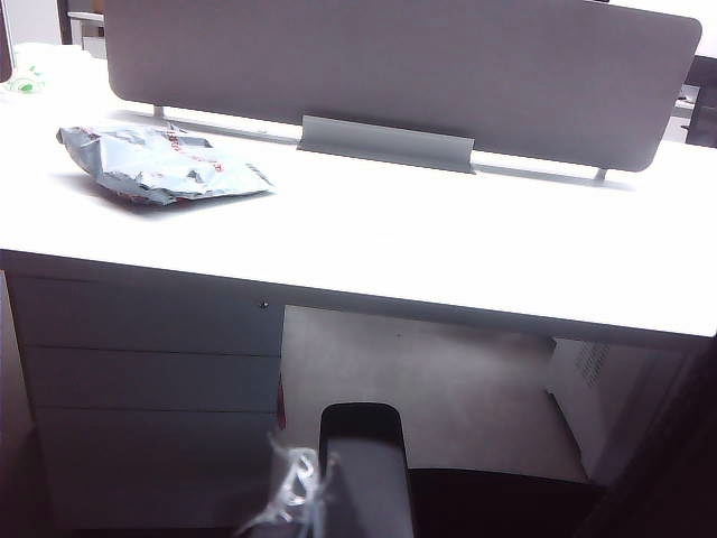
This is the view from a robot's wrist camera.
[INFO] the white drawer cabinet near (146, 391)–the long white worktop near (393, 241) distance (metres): 0.55
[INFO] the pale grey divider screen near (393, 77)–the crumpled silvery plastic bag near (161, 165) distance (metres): 0.57
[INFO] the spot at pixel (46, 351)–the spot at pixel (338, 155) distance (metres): 0.63
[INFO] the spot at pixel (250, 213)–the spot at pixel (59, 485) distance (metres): 0.76
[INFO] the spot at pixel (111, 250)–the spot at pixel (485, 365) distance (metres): 1.39
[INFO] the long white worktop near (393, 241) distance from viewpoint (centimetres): 67
